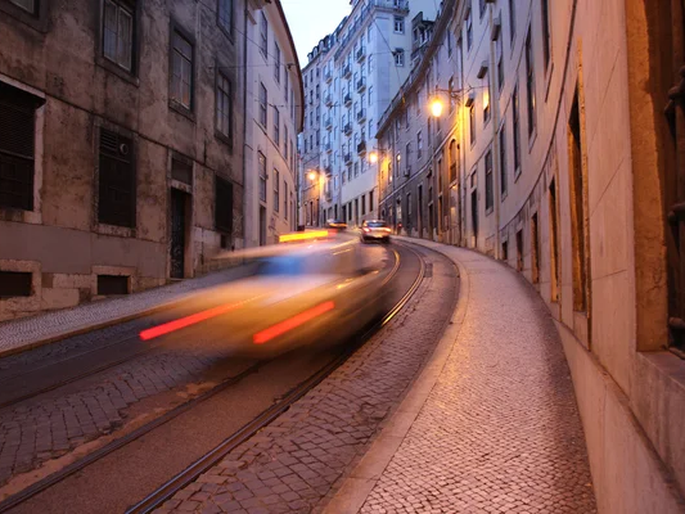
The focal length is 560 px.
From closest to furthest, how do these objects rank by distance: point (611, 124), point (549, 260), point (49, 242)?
point (611, 124) < point (549, 260) < point (49, 242)

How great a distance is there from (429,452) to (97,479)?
8.75ft

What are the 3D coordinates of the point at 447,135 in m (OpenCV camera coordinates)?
(5.84, -6.73, 31.12)

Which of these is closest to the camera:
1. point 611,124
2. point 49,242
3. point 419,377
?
point 611,124

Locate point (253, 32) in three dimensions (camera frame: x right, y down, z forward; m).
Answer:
(-3.94, -9.96, 24.81)

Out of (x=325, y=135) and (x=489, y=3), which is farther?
(x=325, y=135)

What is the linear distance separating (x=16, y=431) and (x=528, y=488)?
4509 millimetres

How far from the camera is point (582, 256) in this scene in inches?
250

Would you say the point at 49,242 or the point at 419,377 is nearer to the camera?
the point at 419,377

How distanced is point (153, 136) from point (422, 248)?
16555 millimetres

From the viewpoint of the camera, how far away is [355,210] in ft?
202

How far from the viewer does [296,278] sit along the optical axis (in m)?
17.8

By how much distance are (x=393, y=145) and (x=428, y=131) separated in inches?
433

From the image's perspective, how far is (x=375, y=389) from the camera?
681 centimetres

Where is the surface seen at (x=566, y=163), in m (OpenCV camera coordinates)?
(2.76, -1.15, 6.96)

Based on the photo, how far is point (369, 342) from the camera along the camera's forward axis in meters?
9.21

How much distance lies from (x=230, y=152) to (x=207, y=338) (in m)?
13.4

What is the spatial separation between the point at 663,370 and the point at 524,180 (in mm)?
11694

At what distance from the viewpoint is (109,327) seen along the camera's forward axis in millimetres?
10321

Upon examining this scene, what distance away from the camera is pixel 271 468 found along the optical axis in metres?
4.62

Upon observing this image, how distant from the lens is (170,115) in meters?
16.7

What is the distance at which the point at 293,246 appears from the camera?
30.4m

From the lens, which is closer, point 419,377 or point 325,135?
point 419,377
